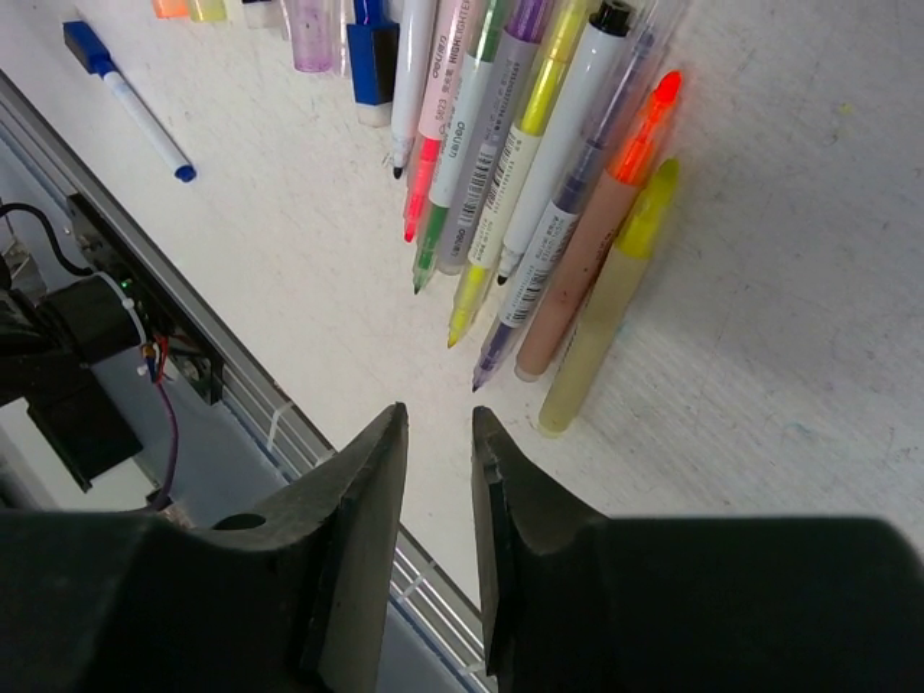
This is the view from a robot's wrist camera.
A gripper closing on the yellow highlighter at column 633, row 246 needs an opening of about 0.4 inches.
The straight-line distance between the yellow pen at column 579, row 29 and the yellow highlighter at column 633, row 246 is 2.1 inches.
The yellow pen at column 579, row 29 has a depth from the camera of 5.3 inches.
Between the blue-and-white pen at column 81, row 39 and the yellow highlighter at column 633, row 246, the one more in the foreground is the yellow highlighter.
